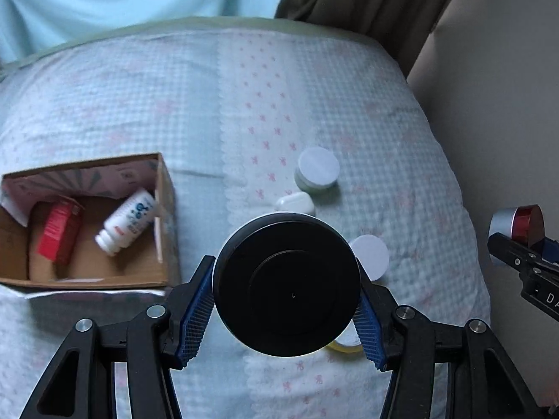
### Left or right: which way does the white earbud case seen at x=294, y=202 travel to reach the open cardboard box seen at x=83, y=228 in this shot?
Left

### With the white earbud case seen at x=294, y=202 as the reference, is the white bottle to its left or right in the image?
Left

### Is the white-lidded pale green jar seen at x=317, y=169 narrower than 6 inches or not? Yes or no?
Yes

### Determine if the white bottle sits right or left of the black-lidded jar seen at x=286, y=284 in the picture.
Left

